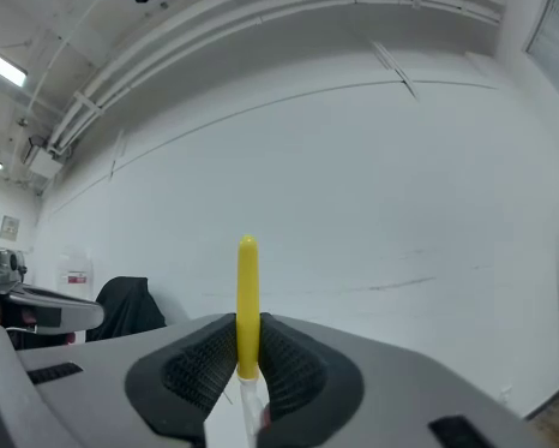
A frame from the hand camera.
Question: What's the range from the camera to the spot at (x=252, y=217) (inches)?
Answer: About 34.6in

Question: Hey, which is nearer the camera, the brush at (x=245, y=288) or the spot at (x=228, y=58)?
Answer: The brush at (x=245, y=288)

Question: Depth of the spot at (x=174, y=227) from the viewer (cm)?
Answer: About 97.3cm

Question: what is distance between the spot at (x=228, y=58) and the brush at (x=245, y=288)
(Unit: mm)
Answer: About 2177mm

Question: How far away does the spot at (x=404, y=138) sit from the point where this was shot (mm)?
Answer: About 824mm

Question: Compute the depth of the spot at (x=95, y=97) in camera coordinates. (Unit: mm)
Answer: About 1071mm

